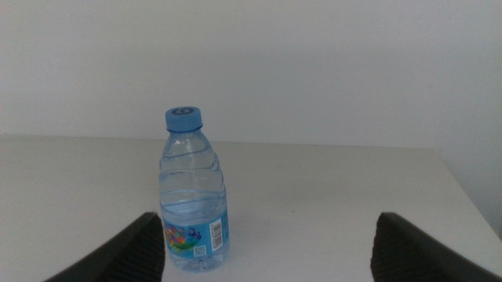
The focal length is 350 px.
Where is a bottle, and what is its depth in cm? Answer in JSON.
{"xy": [190, 175], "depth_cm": 31.9}
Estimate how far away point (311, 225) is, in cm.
42.6
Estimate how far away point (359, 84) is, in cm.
59.3
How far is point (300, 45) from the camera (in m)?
0.582
